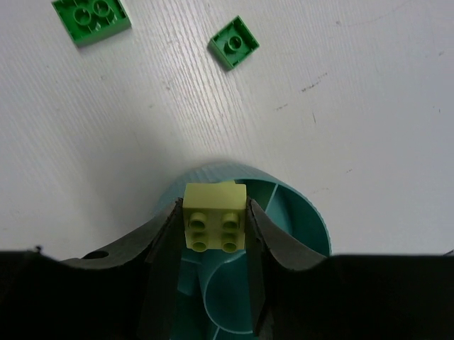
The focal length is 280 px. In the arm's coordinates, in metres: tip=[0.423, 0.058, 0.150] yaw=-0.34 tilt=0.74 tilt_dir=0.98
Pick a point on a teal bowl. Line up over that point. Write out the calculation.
Teal bowl: pixel (301, 212)
Going straight down, the gripper lands at: (215, 205)
Error right in the picture ~ 0.081 m
Error up in the picture ~ -0.027 m
Picture right, in the arm's axes = (cos(yaw), sin(yaw)) = (cos(-0.34), sin(-0.34)) = (0.943, -0.333)
Picture up, in the arm's axes = (-sin(yaw), cos(yaw)) = (0.333, 0.943)
Move = error right * picture right + error up * picture up = 0.081 * (0.943, -0.333) + (-0.027) * (0.333, 0.943) = (0.067, -0.052) m
Goal = tip + move = (0.423, 0.058) + (0.067, -0.052) = (0.490, 0.006) m
Length of the move = sqrt(0.067**2 + (-0.052)**2) = 0.085 m
Lined up to begin with (within 0.02 m)? 0.085 >= 0.02, so no
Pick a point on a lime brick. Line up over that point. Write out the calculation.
Lime brick: pixel (215, 216)
Going straight down, the gripper lands at: (215, 205)
Error right in the picture ~ -0.003 m
Error up in the picture ~ -0.001 m
Picture right, in the arm's axes = (cos(yaw), sin(yaw)) = (cos(-0.34), sin(-0.34)) = (0.943, -0.333)
Picture up, in the arm's axes = (-sin(yaw), cos(yaw)) = (0.333, 0.943)
Move = error right * picture right + error up * picture up = -0.003 * (0.943, -0.333) + (-0.001) * (0.333, 0.943) = (-0.003, 0.000) m
Goal = tip + move = (0.423, 0.058) + (-0.003, 0.000) = (0.420, 0.058) m
Length of the move = sqrt((-0.003)**2 + 0.000**2) = 0.003 m
Lined up to begin with (within 0.02 m)? 0.003 < 0.02, so yes
